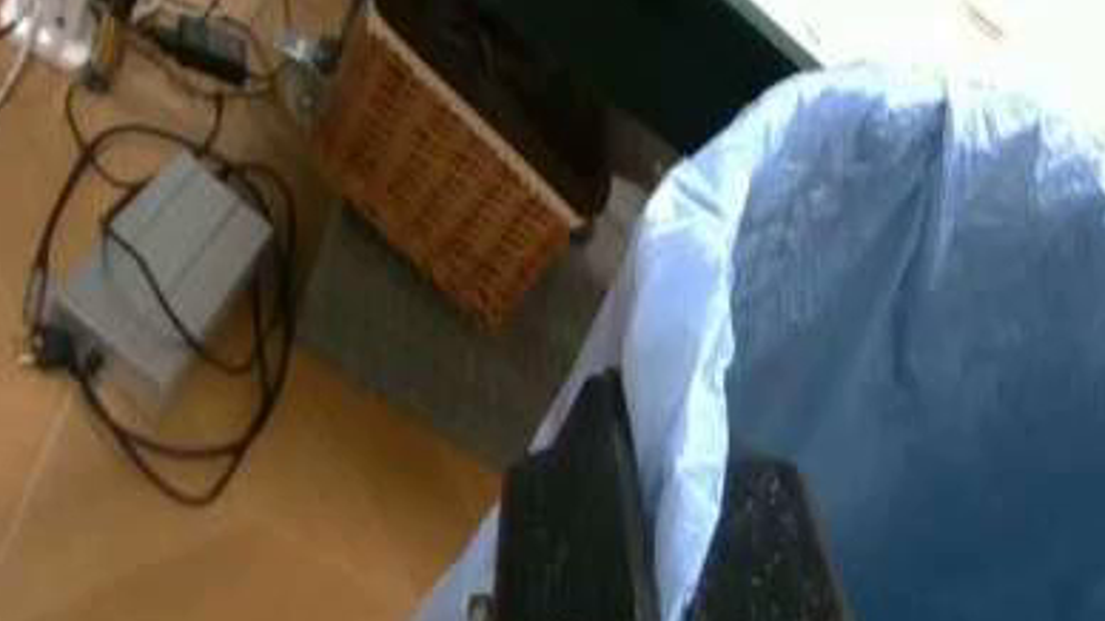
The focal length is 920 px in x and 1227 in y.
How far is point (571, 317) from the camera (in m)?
1.211
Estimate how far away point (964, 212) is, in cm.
17.4
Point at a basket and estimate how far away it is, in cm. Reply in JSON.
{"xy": [408, 155], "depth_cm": 103.8}
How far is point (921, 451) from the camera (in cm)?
20.0
